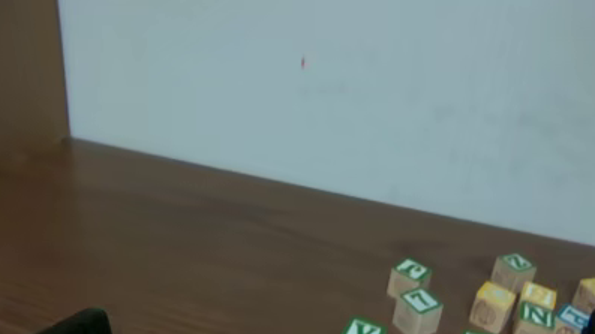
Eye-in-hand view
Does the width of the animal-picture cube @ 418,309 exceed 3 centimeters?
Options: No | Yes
Yes

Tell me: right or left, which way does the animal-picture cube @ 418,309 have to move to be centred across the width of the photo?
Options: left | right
left

